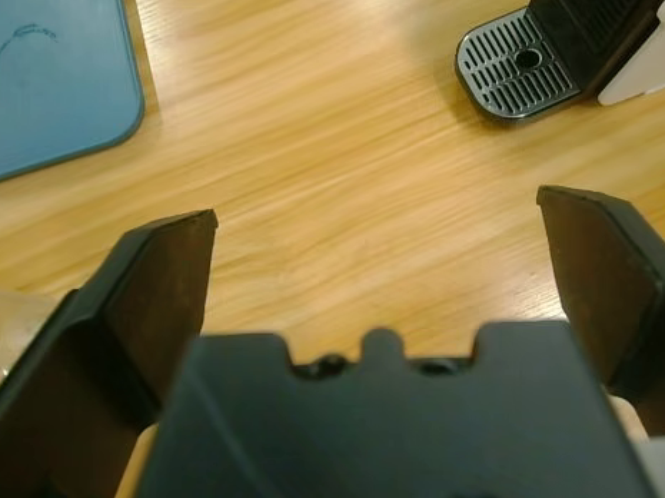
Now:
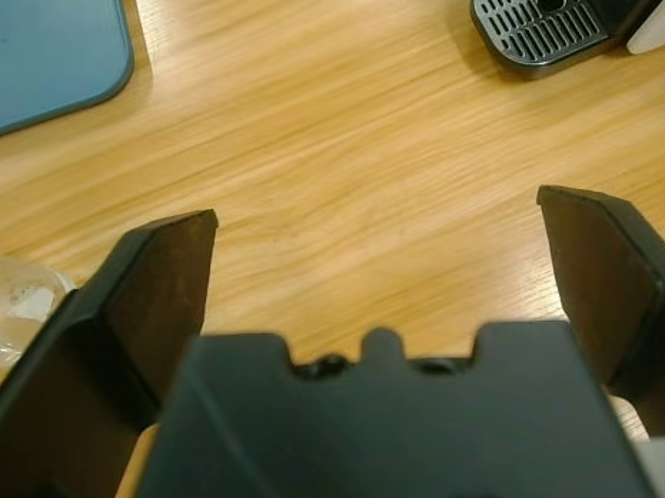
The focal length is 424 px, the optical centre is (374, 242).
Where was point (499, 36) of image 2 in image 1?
[481, 91]
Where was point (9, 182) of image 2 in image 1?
[24, 219]
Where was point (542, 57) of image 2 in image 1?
[520, 110]
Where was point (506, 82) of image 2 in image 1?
[488, 130]
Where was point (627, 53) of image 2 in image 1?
[598, 105]
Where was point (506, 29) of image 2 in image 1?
[487, 84]
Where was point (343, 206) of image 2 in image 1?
[339, 244]
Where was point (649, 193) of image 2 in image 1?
hidden
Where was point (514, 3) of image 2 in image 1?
[494, 60]
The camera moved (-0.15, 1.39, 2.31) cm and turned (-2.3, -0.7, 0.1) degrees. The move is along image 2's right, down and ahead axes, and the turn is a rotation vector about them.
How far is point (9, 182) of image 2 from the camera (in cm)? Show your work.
In image 1: (24, 219)
Lens distortion: small
Corrected for the turn = (24, 219) rotated by (2.3, 0.7, -0.1) degrees = (32, 203)
Disparity in x = 32 - 9 = 23 px
Pixels from centre = 32 - 374 = -342 px
Depth = (focal length * move right - pixels from centre * move ahead) / disparity = (424 * (-0.15) - (-342) * 2.31) / 23 = (-63.6 - (-790.02)) / 23 = 726.42 / 23 = 31.6 cm
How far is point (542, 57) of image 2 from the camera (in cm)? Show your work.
In image 1: (520, 110)
Lens distortion: small
Corrected for the turn = (520, 110) rotated by (2.3, 0.7, -0.1) degrees = (528, 90)
Disparity in y = 90 - 57 = 33 px
Pixels from centre = 90 - 242 = -152 px
Depth = (focal length * move down - pixels from centre * move ahead) / disparity = (424 * 1.39 - (-152) * 2.31) / 33 = (589.36 - (-351.12)) / 33 = 940.48 / 33 = 28.5 cm
